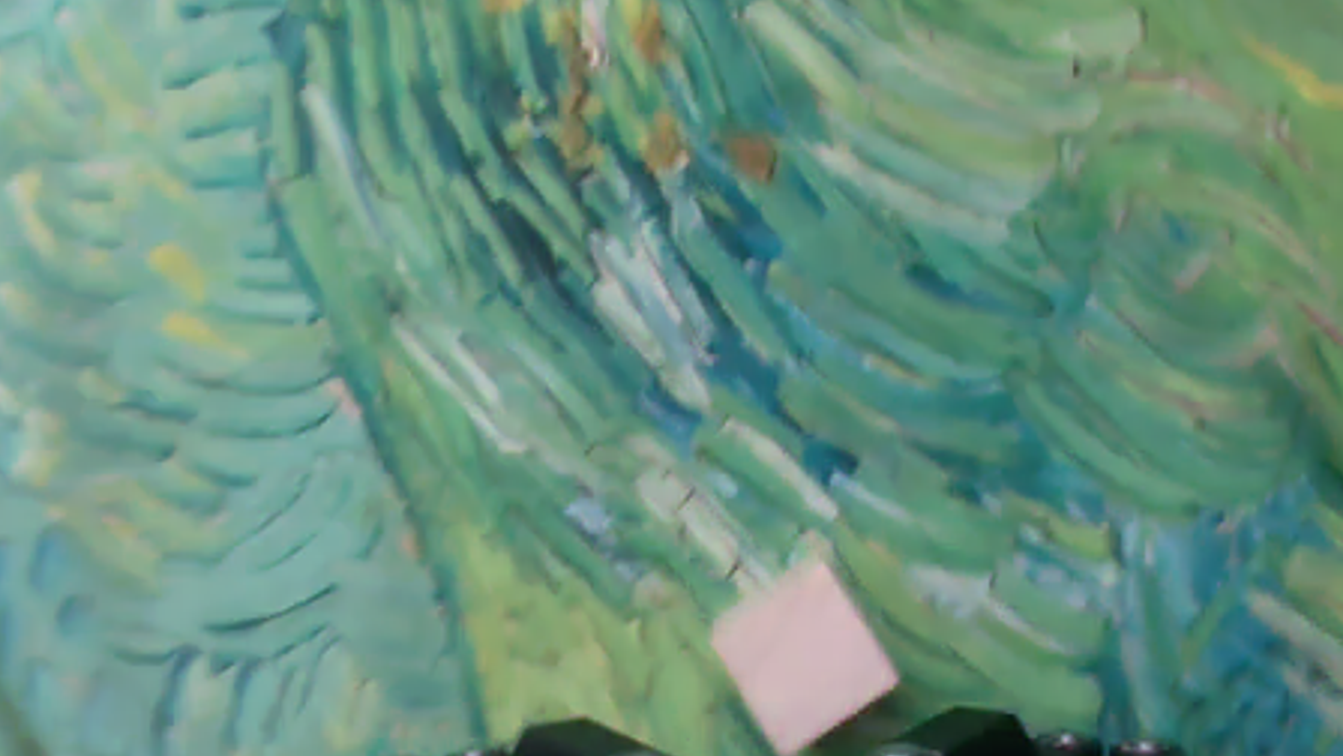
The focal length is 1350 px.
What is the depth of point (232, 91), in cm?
31.9
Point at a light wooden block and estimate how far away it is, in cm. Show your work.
Location: (795, 640)
Endpoints: (759, 594), (844, 721)
Apparent span = √((844 - 759)² + (721 - 594)²) = 153 px
Physical span ≈ 3.2 cm
Depth = focal length × physical span / apparent span = 1350 × 3.2 / 153 = 28.2 cm
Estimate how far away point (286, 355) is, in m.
0.317
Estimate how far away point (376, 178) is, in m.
0.319
